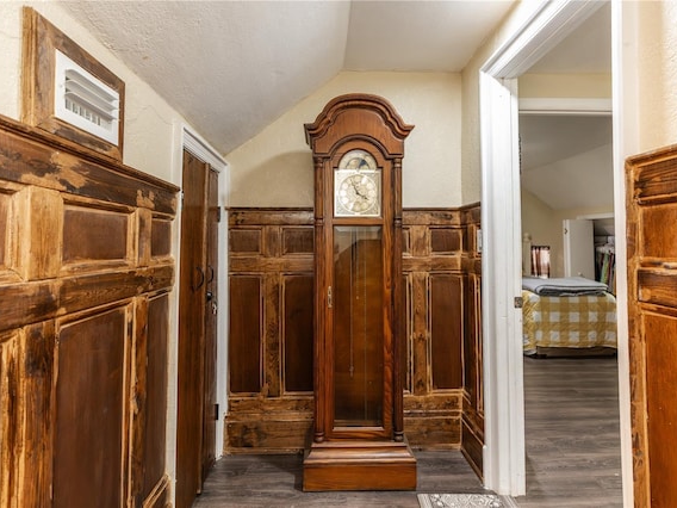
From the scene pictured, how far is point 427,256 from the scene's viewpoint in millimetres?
2370

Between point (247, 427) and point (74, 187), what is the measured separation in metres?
1.87

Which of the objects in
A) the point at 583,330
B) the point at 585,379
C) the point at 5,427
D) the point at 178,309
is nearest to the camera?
the point at 5,427

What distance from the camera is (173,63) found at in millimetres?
1246

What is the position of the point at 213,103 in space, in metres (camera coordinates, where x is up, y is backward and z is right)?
(0.68, -1.66, -0.56)

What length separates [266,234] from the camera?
2.35m

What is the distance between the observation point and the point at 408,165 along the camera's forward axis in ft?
7.83

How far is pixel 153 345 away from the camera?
4.33 ft

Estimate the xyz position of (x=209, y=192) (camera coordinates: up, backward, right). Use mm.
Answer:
(331, -1998, -696)

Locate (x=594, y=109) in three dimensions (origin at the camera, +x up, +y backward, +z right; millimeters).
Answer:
(908, -2268, 1605)

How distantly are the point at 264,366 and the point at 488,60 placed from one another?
2167 mm

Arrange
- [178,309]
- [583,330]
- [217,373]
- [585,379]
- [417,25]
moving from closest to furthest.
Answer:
1. [178,309]
2. [417,25]
3. [217,373]
4. [585,379]
5. [583,330]

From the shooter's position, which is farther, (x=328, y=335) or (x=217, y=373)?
(x=217, y=373)

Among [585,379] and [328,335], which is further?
[585,379]

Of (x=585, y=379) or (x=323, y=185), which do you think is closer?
(x=323, y=185)

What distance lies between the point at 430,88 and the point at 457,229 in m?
0.93

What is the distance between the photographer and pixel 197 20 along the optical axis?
1160mm

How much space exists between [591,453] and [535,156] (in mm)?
4284

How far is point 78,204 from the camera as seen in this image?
89 centimetres

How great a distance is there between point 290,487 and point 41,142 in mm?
1890

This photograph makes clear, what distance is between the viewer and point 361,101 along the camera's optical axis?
1871 mm

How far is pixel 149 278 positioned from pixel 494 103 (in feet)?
6.04

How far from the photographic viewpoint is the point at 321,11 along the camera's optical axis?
1.59 meters
